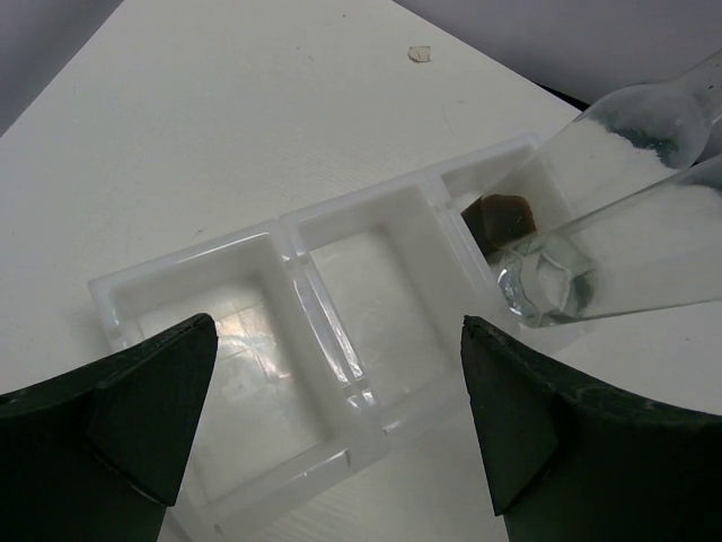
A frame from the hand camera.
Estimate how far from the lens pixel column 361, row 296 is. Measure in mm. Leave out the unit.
378
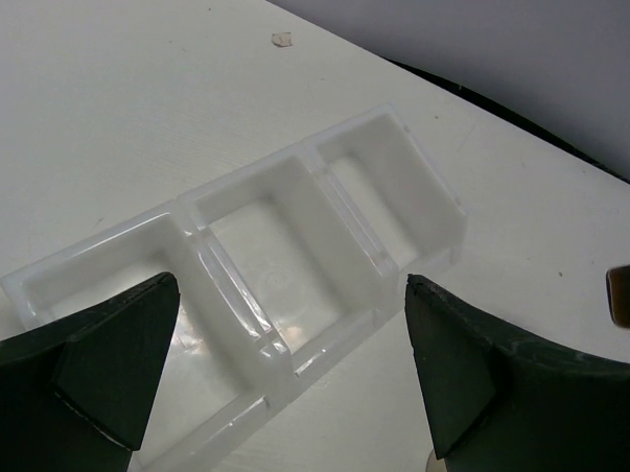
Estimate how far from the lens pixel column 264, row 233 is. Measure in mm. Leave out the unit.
399
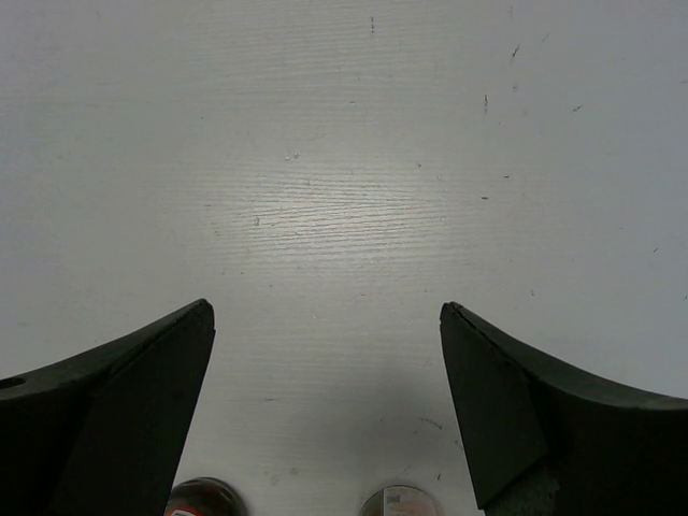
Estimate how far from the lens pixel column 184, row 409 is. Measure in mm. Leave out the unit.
122
